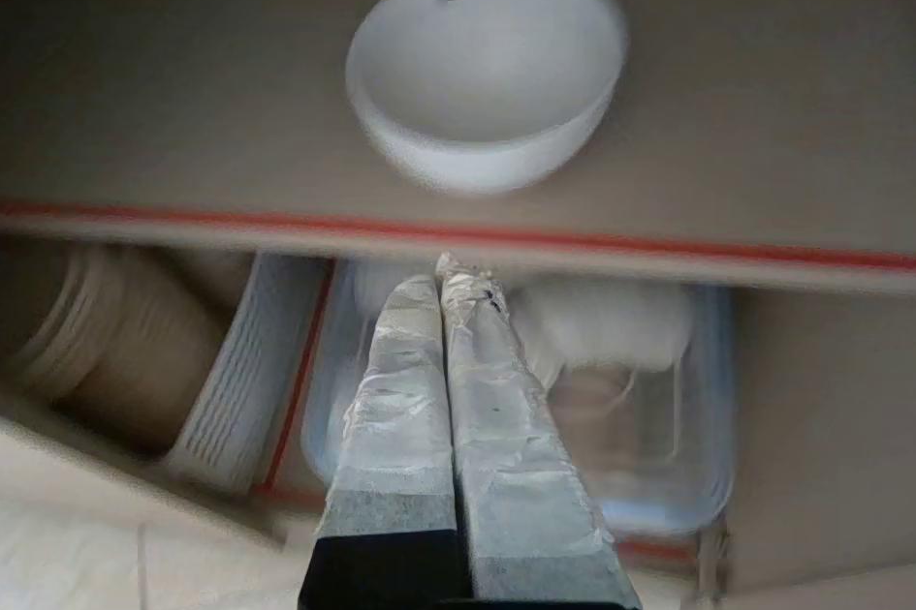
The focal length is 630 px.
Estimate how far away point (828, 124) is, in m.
0.304
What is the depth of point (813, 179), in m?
0.291
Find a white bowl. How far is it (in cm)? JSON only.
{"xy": [487, 53], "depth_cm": 32.8}
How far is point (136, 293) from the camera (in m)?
0.475
